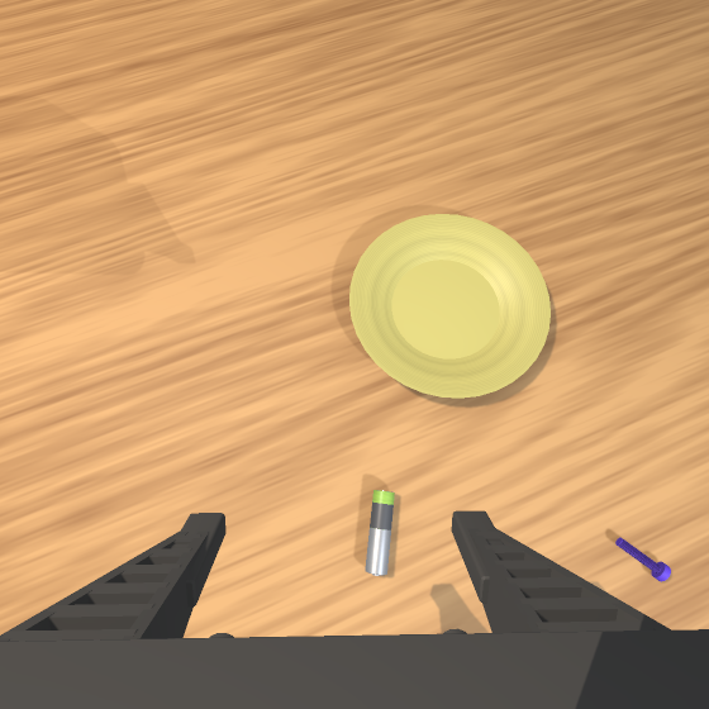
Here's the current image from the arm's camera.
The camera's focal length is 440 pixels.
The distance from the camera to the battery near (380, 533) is 0.278 meters.
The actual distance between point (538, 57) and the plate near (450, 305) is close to 0.286 meters.
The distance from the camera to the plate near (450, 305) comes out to 0.338 meters.
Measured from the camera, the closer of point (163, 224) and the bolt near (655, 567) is the bolt near (655, 567).
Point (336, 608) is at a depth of 0.277 meters.
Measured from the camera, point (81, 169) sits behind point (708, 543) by 0.087 meters.
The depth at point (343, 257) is 0.355 meters.
